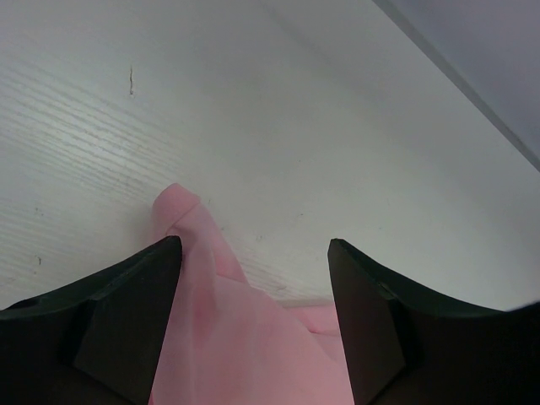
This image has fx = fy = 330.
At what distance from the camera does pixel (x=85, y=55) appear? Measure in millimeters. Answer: 188
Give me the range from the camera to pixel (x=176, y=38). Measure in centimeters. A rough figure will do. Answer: 21
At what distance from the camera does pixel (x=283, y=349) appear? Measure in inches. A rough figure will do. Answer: 10
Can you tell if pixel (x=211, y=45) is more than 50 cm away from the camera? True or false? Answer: false
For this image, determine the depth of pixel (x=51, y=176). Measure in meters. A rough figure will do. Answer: 0.18
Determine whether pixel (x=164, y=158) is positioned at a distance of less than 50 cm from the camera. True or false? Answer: true
